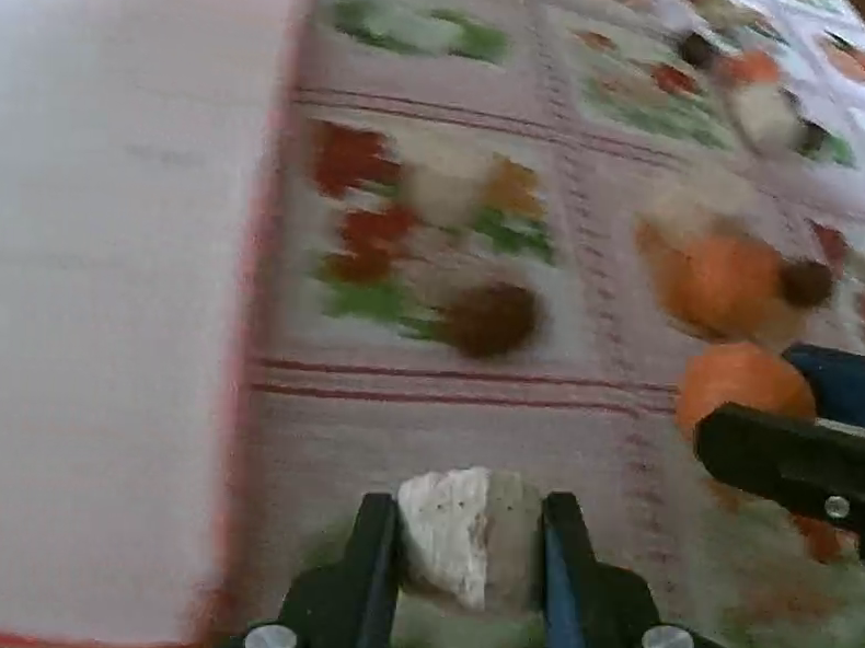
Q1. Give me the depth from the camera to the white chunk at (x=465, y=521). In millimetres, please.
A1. 104 millimetres

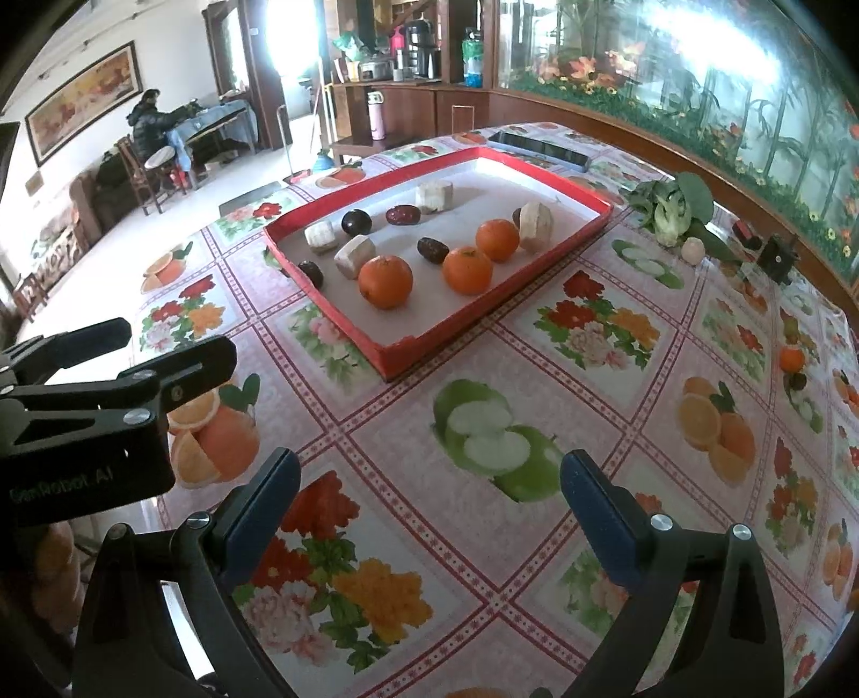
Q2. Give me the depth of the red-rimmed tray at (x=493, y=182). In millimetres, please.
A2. 347 millimetres

